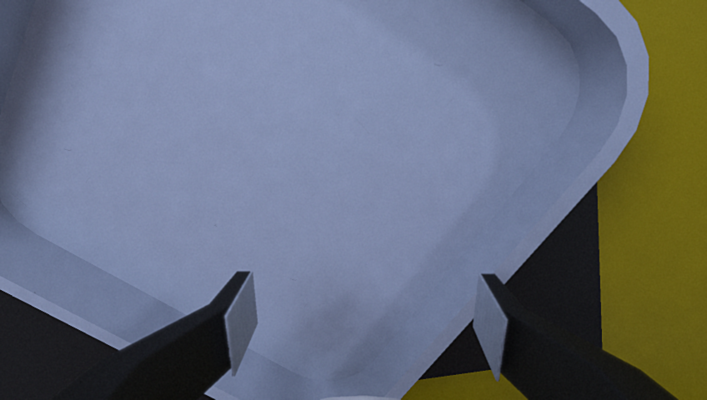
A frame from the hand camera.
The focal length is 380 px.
> Now find how far the tray seen at (301, 167) is from the surface at (648, 230). Use millimeters. Digits only.
161
> Is the tray seen at (301, 167) more distant from the camera than 70 mm? Write 1 for yes and 0 for no.
1
> What's the 3D distance the surface at (60, 27) to the surface at (419, 310)? Use millimeters. Digits only.
197
> The surface at (228, 148) from the surface at (235, 244), distance? Use millimeters. Digits only.
46
> Of the two, the surface at (228, 148) and the surface at (556, 179), which one is farther back?
surface at (228, 148)
> Please tell me the depth of the surface at (235, 244) as seen from the camera. Use millimeters. Digits only.
182
